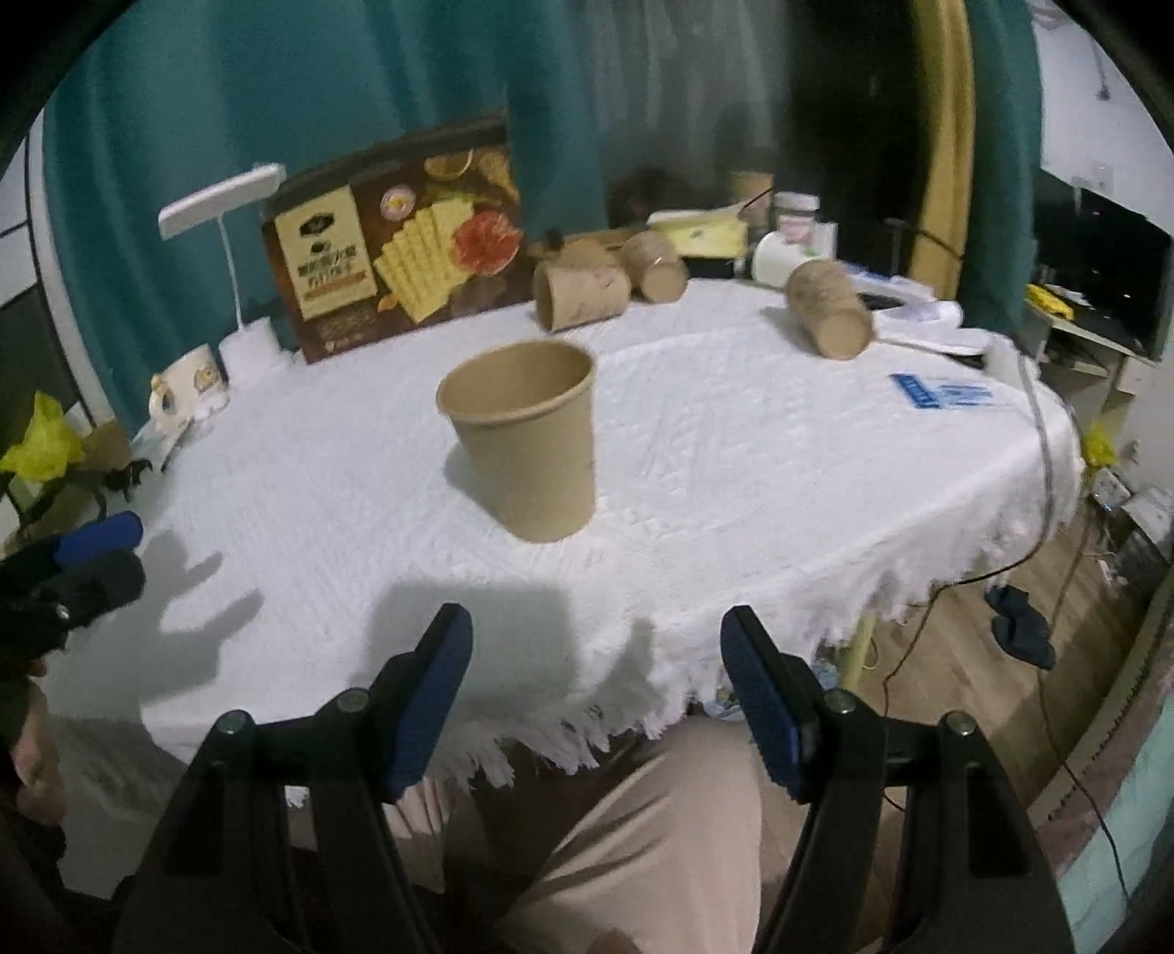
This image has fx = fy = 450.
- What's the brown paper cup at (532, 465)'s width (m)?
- 0.061 m wide.
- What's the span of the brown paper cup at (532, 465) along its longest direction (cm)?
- I make the brown paper cup at (532, 465) about 10.1 cm.
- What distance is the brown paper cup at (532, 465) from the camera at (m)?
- It's 0.198 m away.
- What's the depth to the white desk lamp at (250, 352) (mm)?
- Estimated at 498 mm.
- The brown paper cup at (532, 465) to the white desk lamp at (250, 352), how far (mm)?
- 595 mm
